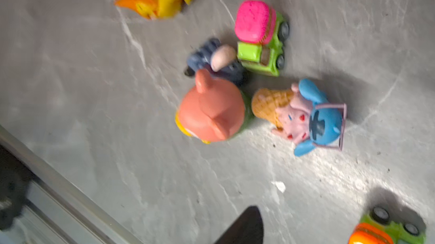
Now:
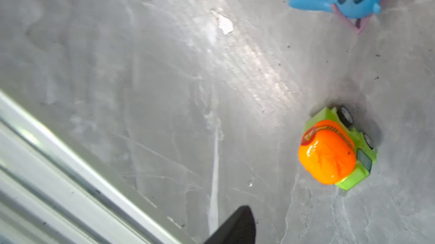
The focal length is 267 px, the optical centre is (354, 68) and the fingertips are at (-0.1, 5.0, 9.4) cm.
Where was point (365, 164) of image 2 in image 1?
out of view
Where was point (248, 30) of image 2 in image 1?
[293, 182]
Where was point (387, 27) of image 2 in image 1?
[373, 130]
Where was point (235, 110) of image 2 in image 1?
out of view
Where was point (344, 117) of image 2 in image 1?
[377, 216]
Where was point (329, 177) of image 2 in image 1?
out of view
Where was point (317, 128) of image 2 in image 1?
[352, 234]
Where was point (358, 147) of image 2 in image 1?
[398, 238]
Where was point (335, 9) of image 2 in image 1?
[315, 145]
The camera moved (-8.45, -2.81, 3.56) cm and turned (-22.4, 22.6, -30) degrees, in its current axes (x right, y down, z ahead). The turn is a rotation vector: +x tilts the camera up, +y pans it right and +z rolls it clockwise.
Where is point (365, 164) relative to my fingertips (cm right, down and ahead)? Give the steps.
Same point in image 1: out of view, so can't triangulate
Depth by eye ≈ 15.3 cm
Right of the camera ≈ 0.6 cm
Down from the camera ≈ 5.2 cm
Offset = (right, down, depth) − fingertips = (0.6, 5.2, 15.3) − (-0.1, 5.0, 9.4) = (0.7, 0.2, 5.9) cm
Between the fingers? no
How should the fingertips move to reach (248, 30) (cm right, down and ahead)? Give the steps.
Same point in image 1: (293, 182)
Lens distortion: small
Corrected for the turn = (293, 182) rotated by (22.4, -22.6, 30) degrees = (144, 5)
Shift in x = 144 − 248 = -104 px
Pixels from centre = 144 − 354 = -210 px
Depth = (focal length × move right − pixels from centre × move ahead) ÷ shift = (267 × (-8.45) − (-210) × 3.56) ÷ (-104) = (-2256.15 − (-747.6)) ÷ (-104) = -1508.55 ÷ (-104) = 14.5 cm
Right of the camera ≈ -5.7 cm
Down from the camera ≈ -1.9 cm
Offset = (right, down, depth) − fingertips = (-5.7, -1.9, 14.5) − (-0.1, 5.0, 9.4) = (-5.6, -6.9, 5.1) cm
Between the fingers? no
